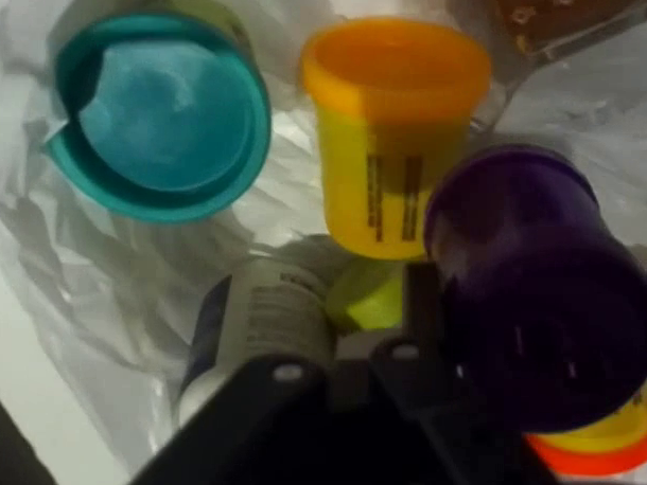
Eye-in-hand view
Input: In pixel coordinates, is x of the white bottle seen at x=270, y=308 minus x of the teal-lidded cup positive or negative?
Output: Positive
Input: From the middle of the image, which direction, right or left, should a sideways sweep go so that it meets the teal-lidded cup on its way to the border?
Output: Left
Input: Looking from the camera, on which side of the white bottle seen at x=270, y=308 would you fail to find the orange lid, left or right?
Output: Left
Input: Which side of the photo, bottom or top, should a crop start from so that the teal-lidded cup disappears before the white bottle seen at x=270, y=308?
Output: Top
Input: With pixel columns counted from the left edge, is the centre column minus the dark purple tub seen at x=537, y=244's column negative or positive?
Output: Negative
